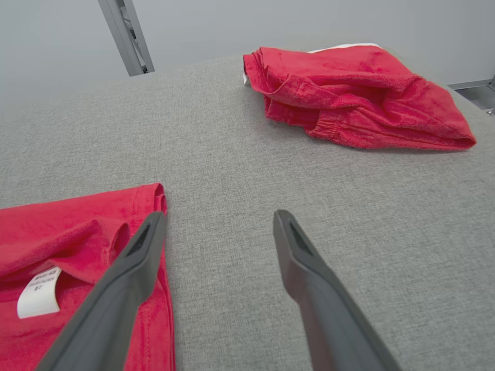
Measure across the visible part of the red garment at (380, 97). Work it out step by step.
Real size ≈ 14.1 cm
Edge pixels: (263, 94), (452, 99)
Size in the image = √((452 - 263)² + (99 - 94)²) = 189 px
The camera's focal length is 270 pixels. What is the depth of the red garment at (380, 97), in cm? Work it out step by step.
Distance from the camera = focal length × real size / size in the image = 270 × 14.1 / 189 = 20.1 cm
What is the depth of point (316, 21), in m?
0.62
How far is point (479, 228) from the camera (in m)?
0.17
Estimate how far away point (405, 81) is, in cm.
19.0
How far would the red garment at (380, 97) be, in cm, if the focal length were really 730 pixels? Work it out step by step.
Distance from the camera = focal length × real size / size in the image = 730 × 14.1 / 189 = 54.5 cm
